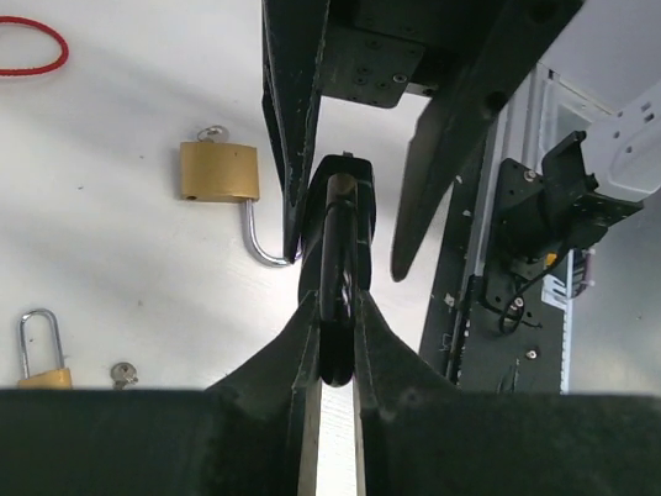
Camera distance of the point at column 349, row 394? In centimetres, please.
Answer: around 7.2 centimetres
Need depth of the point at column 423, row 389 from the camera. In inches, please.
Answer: around 3.0 inches
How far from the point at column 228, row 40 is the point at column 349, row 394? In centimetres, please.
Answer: around 49.8 centimetres
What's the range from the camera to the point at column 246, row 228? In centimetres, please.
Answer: around 42.5 centimetres
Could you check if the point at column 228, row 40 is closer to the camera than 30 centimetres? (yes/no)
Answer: no
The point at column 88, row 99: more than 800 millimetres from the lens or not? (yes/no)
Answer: no
